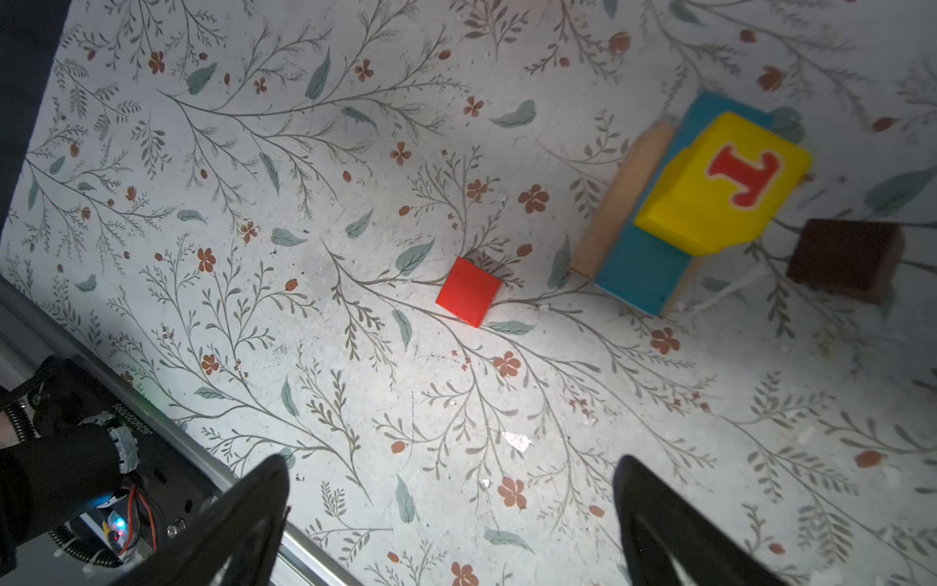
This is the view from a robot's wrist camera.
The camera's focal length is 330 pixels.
If two balls were rolled at equal speed straight from the camera, one to the red cube at 466,296 and one to the yellow cube at 723,188, which object would be hit first, the yellow cube at 723,188 or the red cube at 466,296?
The yellow cube.
Gripper yanks the blue plank at 642,271 sideways, camera view: which way does it go, right or left?
Left.
In the camera image, if the gripper moves a little to the left, is it moving away from or toward the dark brown block at 837,249?
Away from.
In a Cartesian frame with y pointing up over the image, would subtracting the y of the red cube at 466,296 from the y of the yellow cube at 723,188 give a negative or positive number?
Positive.
Sweeping a sheet leftward across the whole view, which ends up covered last: the dark brown block at 837,249 or the blue plank at 642,271?
The blue plank.
